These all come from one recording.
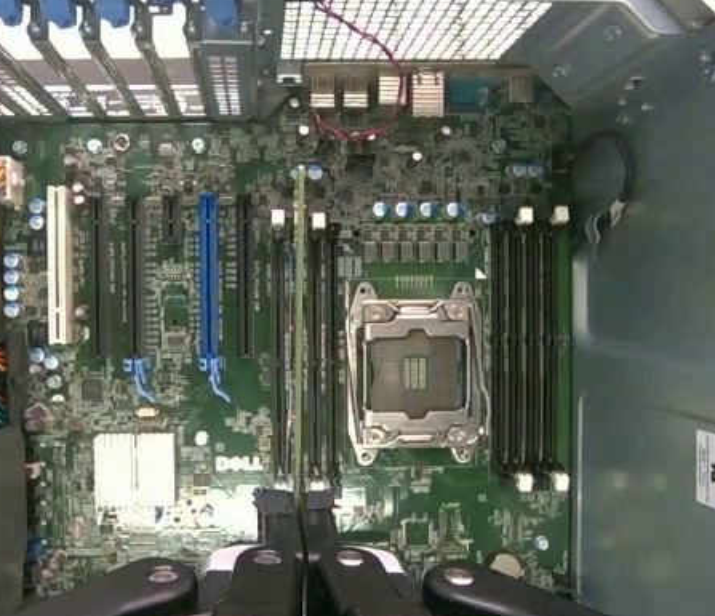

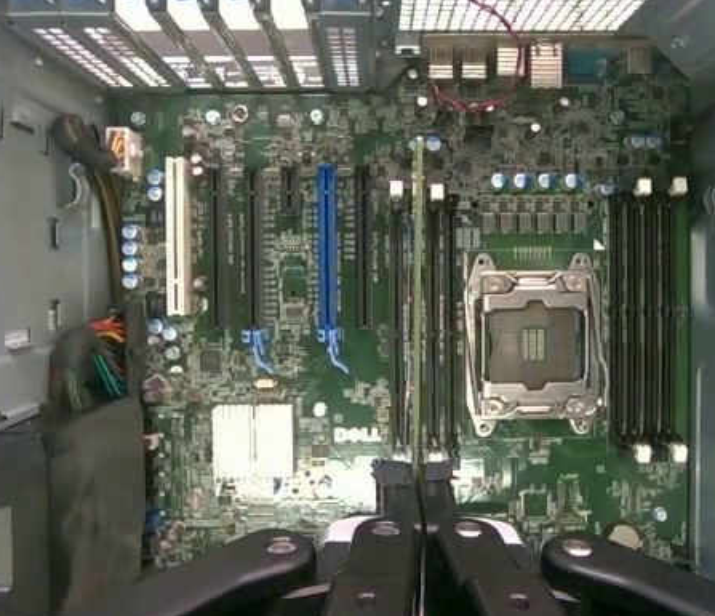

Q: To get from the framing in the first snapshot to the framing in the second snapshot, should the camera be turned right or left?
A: Left.
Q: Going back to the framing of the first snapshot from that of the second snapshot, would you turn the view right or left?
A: Right.
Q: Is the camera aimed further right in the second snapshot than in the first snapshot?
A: No.
